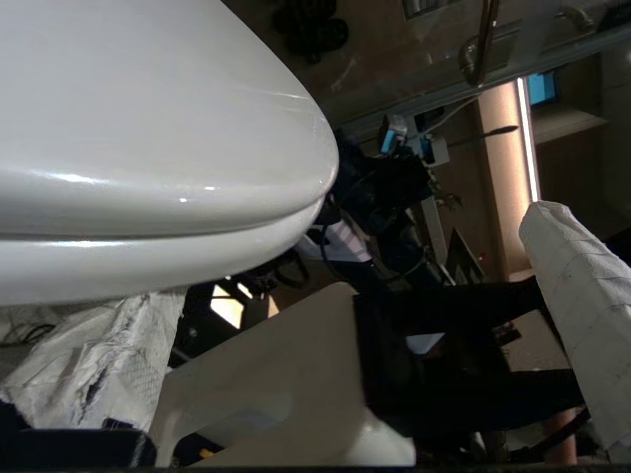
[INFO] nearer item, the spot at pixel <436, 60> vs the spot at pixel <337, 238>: The spot at pixel <337, 238>
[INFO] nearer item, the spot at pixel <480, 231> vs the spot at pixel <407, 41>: The spot at pixel <407, 41>
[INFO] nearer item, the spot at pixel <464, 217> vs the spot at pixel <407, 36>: The spot at pixel <407, 36>
